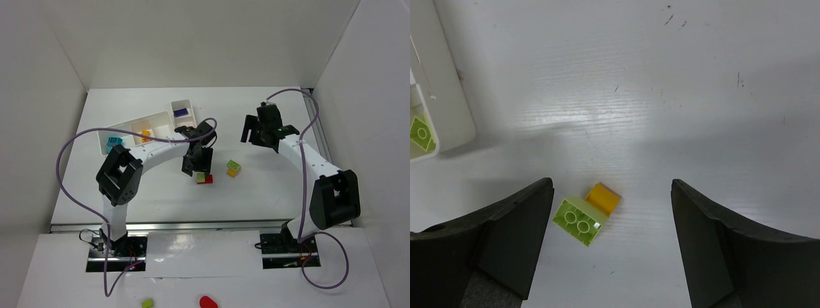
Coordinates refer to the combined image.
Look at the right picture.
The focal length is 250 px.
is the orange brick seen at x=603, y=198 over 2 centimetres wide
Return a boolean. true
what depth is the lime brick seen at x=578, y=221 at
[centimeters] Maybe 25.2 centimetres.
